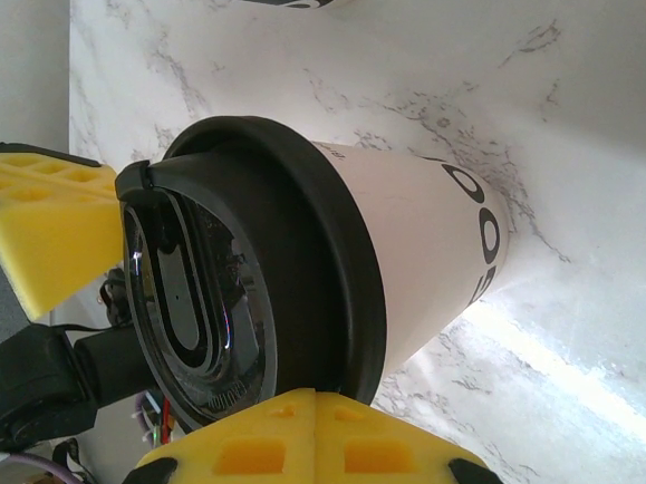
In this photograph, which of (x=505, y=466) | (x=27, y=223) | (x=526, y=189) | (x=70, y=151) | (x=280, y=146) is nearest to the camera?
(x=280, y=146)

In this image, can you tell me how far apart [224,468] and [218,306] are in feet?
0.138

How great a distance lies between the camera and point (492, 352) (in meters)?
0.184

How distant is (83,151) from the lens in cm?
47.3

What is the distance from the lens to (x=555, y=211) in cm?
15.9

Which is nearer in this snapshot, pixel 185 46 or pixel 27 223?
pixel 27 223

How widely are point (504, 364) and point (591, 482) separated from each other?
50mm

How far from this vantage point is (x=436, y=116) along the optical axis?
0.184 metres

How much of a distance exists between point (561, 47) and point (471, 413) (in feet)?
0.492

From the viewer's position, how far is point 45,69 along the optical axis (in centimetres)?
49.7

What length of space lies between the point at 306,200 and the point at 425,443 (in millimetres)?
49

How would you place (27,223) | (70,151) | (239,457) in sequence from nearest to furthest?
1. (239,457)
2. (27,223)
3. (70,151)

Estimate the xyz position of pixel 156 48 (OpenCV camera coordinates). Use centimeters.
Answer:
(-12.7, -14.8, 33.1)

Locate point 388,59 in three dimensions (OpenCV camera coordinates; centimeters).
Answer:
(2.9, -8.1, 19.6)

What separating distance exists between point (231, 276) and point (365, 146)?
0.435ft

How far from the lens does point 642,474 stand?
15.3 cm

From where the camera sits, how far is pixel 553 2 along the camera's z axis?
5.87 inches

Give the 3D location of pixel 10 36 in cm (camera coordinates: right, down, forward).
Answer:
(-33.5, -22.1, 45.9)

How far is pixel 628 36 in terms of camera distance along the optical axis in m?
0.137

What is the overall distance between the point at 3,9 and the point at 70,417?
1.371 feet

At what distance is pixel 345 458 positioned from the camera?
66 mm

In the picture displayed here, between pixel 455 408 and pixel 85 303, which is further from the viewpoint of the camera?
pixel 85 303

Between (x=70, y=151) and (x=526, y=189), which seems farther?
(x=70, y=151)
